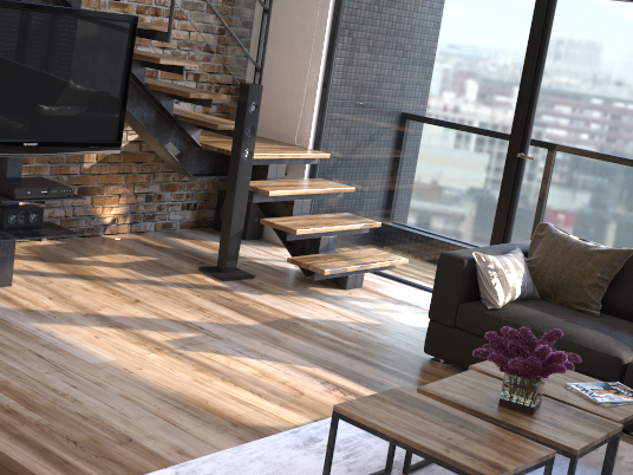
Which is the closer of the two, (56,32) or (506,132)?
(56,32)

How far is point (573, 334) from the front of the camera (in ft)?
16.4

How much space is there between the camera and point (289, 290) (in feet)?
21.2

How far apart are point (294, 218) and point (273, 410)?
2500 millimetres

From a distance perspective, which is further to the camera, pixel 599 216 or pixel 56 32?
pixel 599 216

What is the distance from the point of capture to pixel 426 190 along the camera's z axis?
22.7 ft

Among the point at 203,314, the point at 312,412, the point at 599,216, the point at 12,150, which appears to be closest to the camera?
the point at 312,412

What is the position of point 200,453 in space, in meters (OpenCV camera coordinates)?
(-0.44, 0.81, 3.92)

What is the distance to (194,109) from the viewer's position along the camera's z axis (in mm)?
7479

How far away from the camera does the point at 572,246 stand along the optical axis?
5538 mm

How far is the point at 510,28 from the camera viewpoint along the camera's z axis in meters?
6.46

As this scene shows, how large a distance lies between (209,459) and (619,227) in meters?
3.23

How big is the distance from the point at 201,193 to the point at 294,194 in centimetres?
123

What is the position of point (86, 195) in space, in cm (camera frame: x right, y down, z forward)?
(-153, -28, 692)

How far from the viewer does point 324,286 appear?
6.66 metres

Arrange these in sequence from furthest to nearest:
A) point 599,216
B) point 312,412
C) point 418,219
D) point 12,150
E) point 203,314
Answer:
point 418,219
point 599,216
point 203,314
point 12,150
point 312,412

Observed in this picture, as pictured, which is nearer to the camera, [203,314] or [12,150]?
[12,150]

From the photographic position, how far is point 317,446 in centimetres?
413

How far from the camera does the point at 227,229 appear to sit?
6.48 metres

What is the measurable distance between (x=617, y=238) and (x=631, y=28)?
1195 mm

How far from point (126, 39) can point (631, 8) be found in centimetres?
284

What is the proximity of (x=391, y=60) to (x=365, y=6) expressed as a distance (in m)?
0.44

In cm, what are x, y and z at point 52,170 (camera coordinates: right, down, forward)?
(-169, -43, 666)
